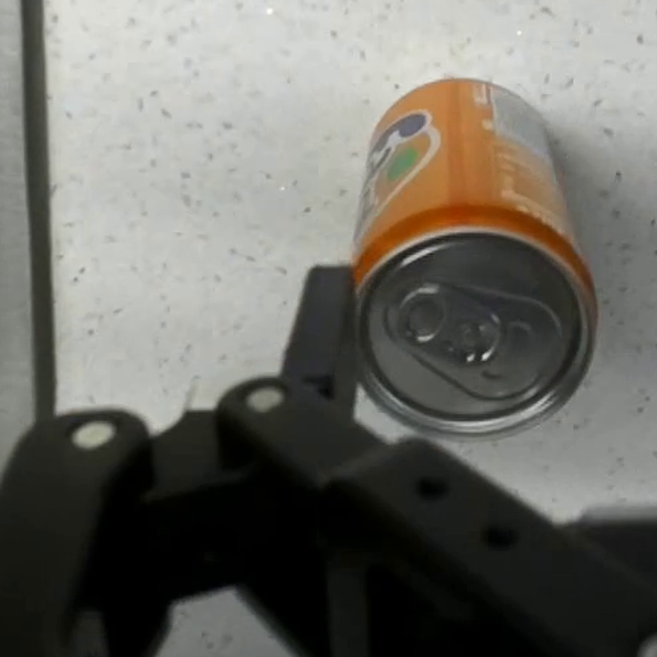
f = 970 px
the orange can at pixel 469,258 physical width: 2 inches
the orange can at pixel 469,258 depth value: 8 inches
